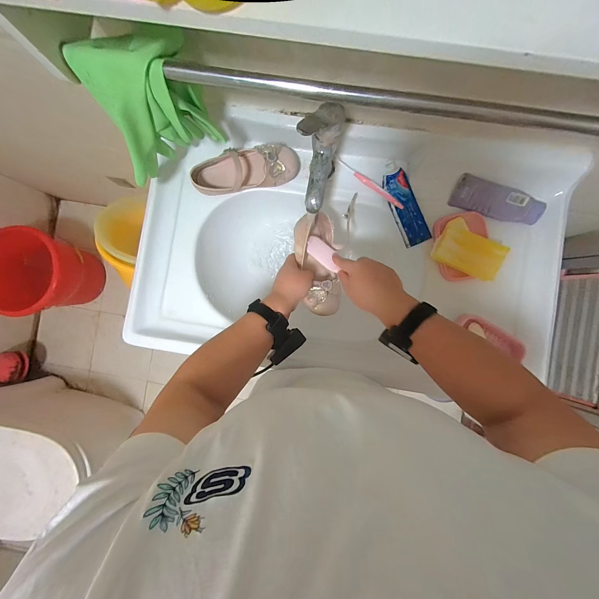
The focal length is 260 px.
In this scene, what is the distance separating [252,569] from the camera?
139 millimetres

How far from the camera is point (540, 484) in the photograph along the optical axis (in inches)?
7.30

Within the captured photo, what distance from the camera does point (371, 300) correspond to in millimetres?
392

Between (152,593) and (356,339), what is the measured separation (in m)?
0.462

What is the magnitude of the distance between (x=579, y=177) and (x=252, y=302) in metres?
0.602

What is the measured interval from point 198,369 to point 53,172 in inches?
59.52

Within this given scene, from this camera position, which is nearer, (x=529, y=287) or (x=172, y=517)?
(x=172, y=517)

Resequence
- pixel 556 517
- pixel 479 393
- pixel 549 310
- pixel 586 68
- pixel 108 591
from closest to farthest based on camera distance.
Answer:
pixel 108 591 → pixel 556 517 → pixel 586 68 → pixel 479 393 → pixel 549 310

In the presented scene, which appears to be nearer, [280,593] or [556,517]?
[280,593]

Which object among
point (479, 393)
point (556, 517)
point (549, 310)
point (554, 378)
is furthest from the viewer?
point (554, 378)

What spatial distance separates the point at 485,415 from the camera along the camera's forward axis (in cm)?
29.4

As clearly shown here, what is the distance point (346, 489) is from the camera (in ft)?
0.613

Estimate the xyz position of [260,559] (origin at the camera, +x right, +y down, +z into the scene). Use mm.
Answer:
(-21, 142, 144)

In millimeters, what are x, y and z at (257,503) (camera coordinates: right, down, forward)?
(-27, 129, 167)

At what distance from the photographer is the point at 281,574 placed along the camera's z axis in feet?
0.461

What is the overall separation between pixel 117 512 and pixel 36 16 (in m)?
0.465

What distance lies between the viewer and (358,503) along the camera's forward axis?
0.178 metres

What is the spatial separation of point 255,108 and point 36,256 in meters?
1.073

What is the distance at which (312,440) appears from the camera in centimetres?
21.7

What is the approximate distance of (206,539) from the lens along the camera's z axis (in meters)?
0.150

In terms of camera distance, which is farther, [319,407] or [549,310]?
[549,310]

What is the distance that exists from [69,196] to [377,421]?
5.758ft

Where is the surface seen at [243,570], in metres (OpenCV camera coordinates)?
(-0.029, 0.142, 0.138)
